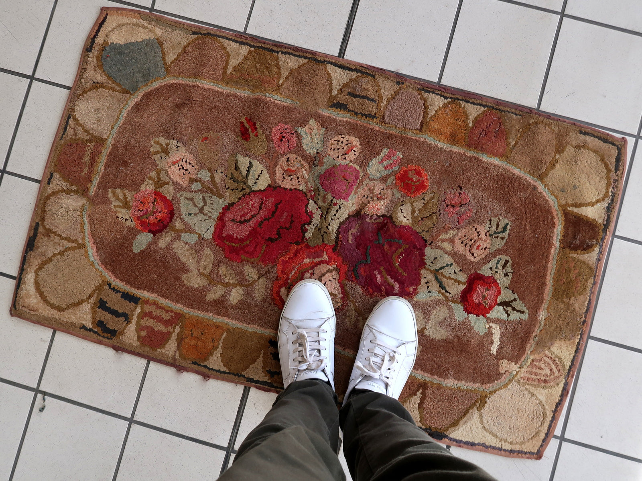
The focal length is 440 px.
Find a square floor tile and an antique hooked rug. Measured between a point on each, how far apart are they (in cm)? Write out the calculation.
Square floor tile: pixel (92, 373), depth ~ 95.1 cm
Antique hooked rug: pixel (326, 206), depth ~ 94.2 cm
Offset across the image ~ 61.5 cm
Depth offset = 95.1 - 94.2 = 0.9 cm
Distance = sqrt(offset across the image**2 + depth offset**2) = sqrt(61.5**2 + 0.9**2) = 61.5 cm
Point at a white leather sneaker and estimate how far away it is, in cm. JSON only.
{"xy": [307, 334], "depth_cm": 91.6}
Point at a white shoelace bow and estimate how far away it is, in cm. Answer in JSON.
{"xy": [380, 362], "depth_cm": 91.0}
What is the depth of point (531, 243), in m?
0.931
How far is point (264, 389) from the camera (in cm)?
94.4
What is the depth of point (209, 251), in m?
0.947
